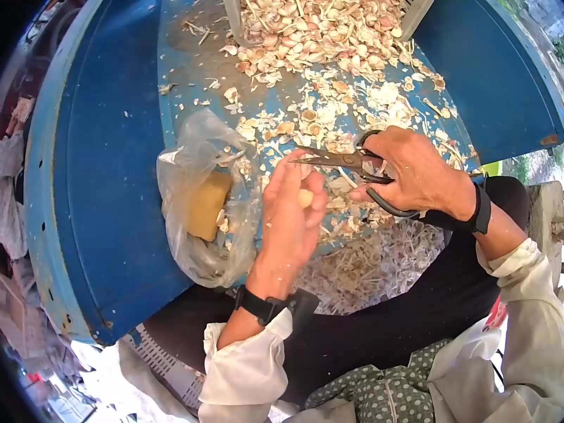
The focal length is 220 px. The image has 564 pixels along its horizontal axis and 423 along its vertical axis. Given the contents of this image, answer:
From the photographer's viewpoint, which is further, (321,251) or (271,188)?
(321,251)

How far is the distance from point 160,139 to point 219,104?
0.12 m

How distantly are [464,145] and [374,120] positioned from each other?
8.81 inches

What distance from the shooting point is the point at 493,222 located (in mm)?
162

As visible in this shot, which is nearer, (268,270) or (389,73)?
(268,270)

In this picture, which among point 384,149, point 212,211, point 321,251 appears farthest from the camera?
point 321,251

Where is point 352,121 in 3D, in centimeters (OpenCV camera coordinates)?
(11.7, -15.4, 33.3)

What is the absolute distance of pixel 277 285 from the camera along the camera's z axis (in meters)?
0.23

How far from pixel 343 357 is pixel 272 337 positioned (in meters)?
0.14

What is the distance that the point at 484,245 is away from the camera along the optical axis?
18.5 cm

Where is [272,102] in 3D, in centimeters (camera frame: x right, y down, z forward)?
(-2.0, -18.9, 34.1)

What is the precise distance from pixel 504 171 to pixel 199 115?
1.26 m

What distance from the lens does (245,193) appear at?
1.068 feet

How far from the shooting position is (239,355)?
0.20 meters

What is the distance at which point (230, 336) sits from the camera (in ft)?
0.71

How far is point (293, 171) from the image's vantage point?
23.4 cm

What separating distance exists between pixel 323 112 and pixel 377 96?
0.374 ft

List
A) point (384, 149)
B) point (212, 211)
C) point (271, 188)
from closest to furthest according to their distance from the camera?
1. point (384, 149)
2. point (271, 188)
3. point (212, 211)

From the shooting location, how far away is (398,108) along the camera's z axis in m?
0.32

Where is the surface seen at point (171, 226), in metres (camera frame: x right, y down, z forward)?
(-0.130, 0.017, 0.231)

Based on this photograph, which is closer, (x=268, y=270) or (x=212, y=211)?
(x=268, y=270)

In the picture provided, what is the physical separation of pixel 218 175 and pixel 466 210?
0.33 metres

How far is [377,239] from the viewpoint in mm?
512
